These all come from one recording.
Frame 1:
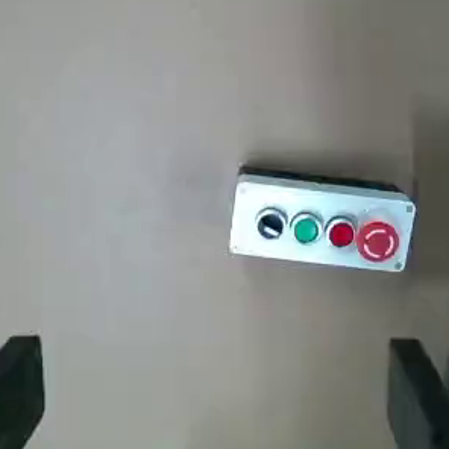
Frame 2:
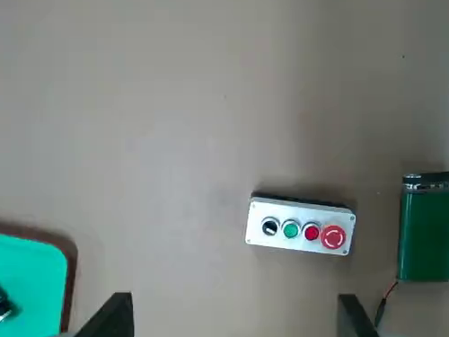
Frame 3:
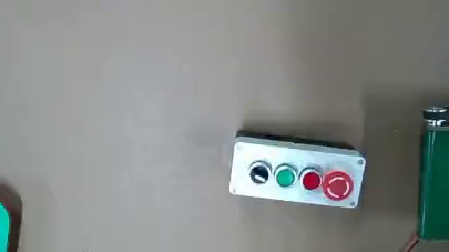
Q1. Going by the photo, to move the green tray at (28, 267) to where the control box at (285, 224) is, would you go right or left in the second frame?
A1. Right

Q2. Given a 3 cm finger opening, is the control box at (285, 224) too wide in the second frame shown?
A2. Yes

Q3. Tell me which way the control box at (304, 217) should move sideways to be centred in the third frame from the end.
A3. Left

